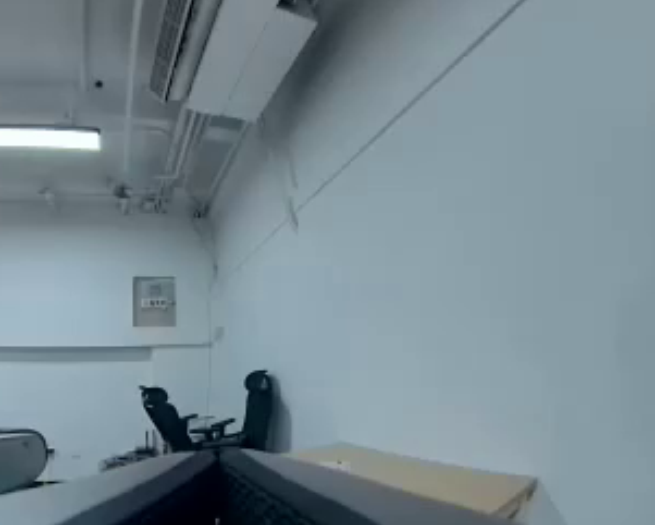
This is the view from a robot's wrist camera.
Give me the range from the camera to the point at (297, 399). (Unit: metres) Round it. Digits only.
2.2
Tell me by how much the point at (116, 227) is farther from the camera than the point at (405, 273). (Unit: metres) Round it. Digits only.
1.7
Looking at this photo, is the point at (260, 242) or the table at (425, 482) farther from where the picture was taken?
point at (260, 242)
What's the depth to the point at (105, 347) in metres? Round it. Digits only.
2.8
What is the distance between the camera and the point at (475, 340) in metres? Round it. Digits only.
1.2
